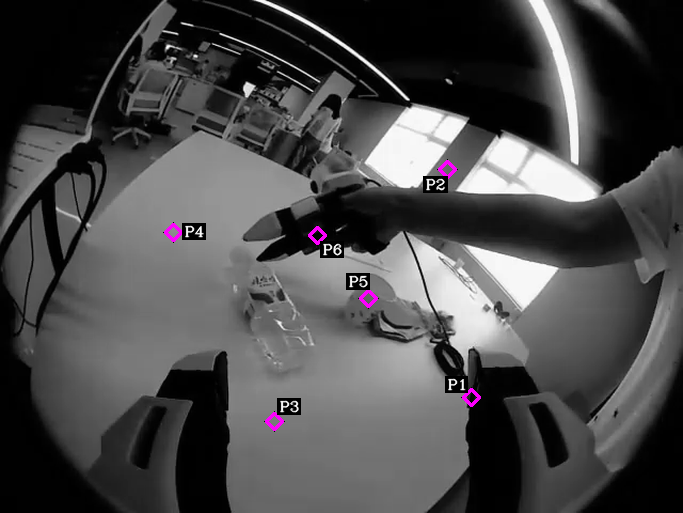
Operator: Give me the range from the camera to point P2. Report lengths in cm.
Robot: 292.1 cm
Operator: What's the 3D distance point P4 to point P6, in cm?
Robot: 23.0 cm
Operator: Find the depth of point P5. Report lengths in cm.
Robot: 35.3 cm
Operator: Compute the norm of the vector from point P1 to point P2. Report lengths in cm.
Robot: 343.9 cm
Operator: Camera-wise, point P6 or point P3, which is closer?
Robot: Point P3
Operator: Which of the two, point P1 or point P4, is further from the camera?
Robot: Point P4
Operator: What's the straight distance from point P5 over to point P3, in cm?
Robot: 23.3 cm
